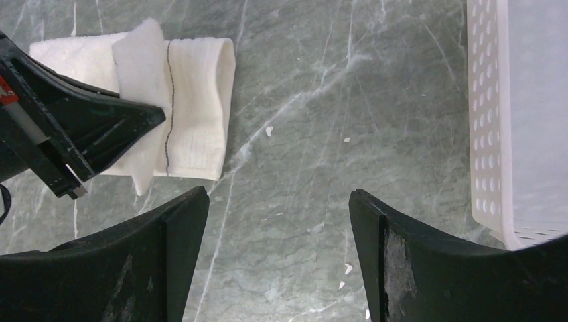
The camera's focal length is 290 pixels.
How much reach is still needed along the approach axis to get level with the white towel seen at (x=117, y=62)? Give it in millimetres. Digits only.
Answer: 131
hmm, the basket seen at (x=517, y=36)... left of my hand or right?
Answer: right
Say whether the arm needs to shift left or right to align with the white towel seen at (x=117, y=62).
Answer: left
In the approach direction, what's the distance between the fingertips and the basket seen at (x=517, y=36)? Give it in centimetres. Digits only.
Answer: 14.3
